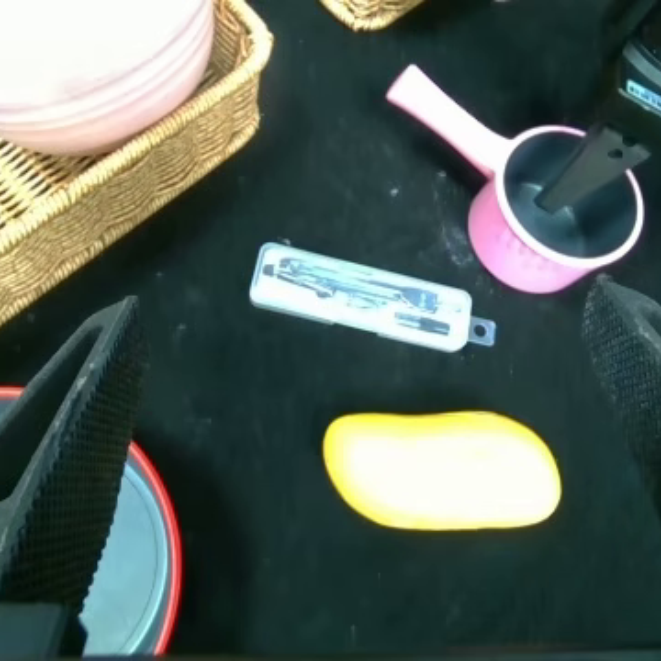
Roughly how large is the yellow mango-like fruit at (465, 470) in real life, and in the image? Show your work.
Actual size ~ 11.3 cm
Edge pixels: (329, 473), (557, 469)
Apparent size = sqrt((557 - 329)**2 + (473 - 469)**2) = 228 px
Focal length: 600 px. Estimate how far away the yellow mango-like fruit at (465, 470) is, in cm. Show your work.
Depth = focal length * actual size / apparent size = 600 * 11.3 / 228 = 29.7 cm
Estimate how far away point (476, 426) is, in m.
0.295
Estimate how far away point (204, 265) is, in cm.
33.7
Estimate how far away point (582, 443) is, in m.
0.341
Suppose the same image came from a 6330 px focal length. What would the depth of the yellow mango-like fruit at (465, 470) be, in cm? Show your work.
Depth = focal length * actual size / apparent size = 6330 * 11.3 / 228 = 313.7 cm
